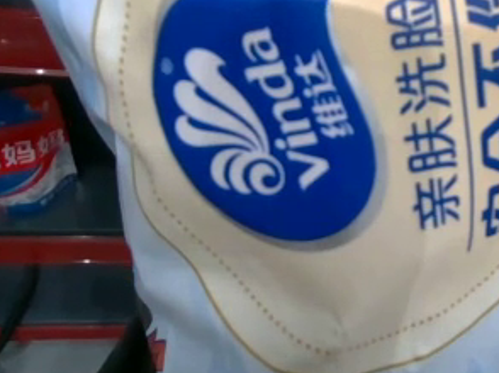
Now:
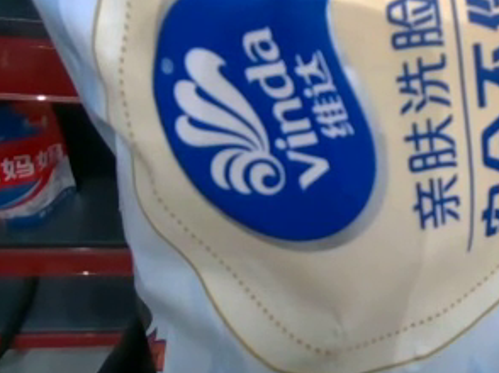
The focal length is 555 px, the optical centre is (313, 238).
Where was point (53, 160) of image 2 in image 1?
[54, 146]
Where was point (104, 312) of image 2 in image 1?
[106, 304]
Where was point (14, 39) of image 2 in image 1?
[13, 10]
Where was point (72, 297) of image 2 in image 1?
[72, 289]
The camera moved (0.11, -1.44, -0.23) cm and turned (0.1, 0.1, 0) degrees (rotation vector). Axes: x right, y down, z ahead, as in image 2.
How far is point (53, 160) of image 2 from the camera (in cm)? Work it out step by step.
Match in image 1: (54, 146)
Lens distortion: small
Without the rotation = (54, 146) rotated by (-0.1, -0.1, 0) degrees = (53, 147)
Disparity in y = 147 - 160 = -13 px
Pixels from centre = 147 - 238 = -91 px
Depth = (focal length * move down - pixels from centre * move ahead) / disparity = (555 * (-1.44) - (-91) * (-0.23)) / (-13) = (-799.2 - 20.93) / (-13) = -820.13 / (-13) = 63.1 cm
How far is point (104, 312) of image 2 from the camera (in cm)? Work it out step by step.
Match in image 1: (106, 304)
Lens distortion: small
Without the rotation = (106, 304) rotated by (-0.1, -0.1, 0) degrees = (105, 305)
Disparity in y = 305 - 312 = -7 px, too small to triangulate
Estimated depth ~ 104.9 cm
